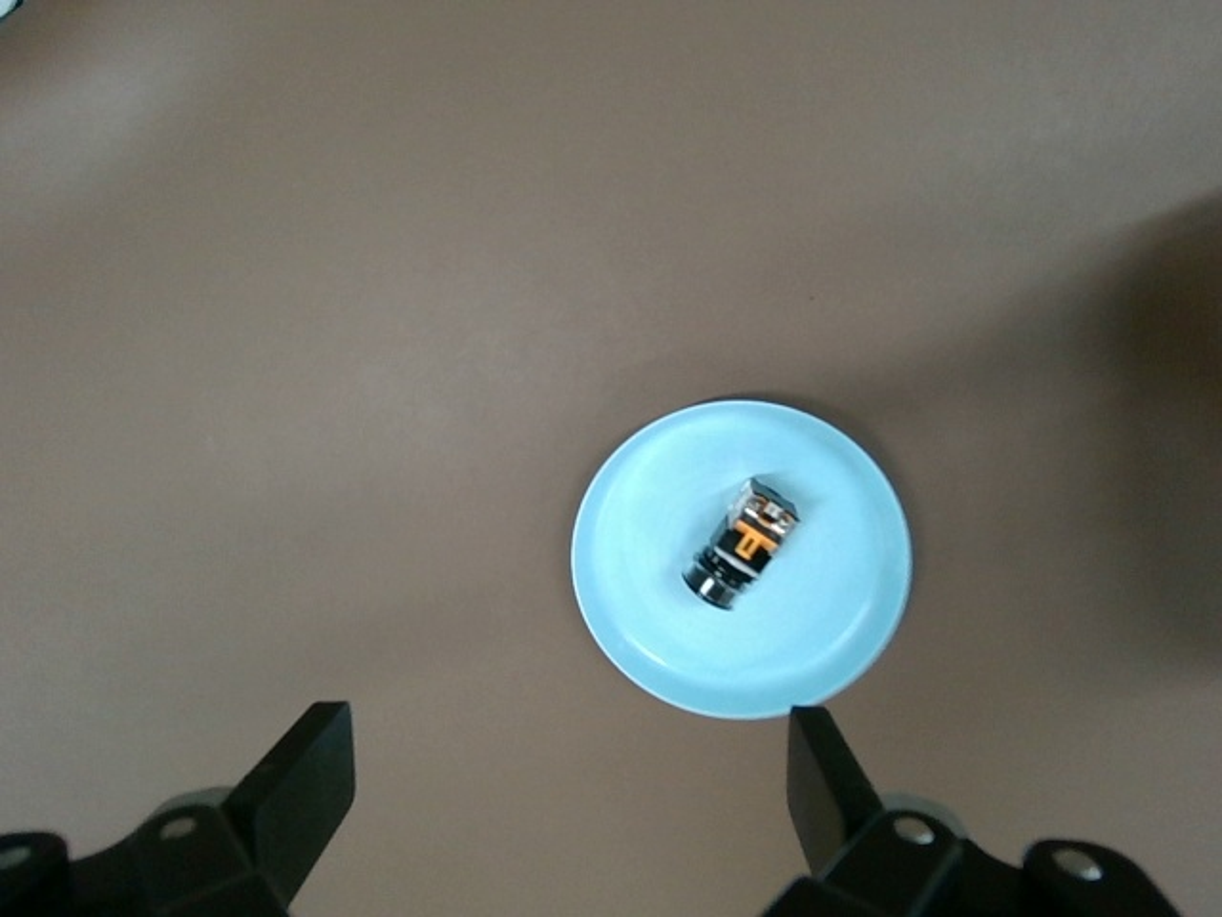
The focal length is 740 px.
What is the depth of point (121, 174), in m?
0.426
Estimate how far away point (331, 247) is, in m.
0.420
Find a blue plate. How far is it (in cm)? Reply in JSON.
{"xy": [808, 629], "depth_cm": 42.5}
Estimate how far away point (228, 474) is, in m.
0.458
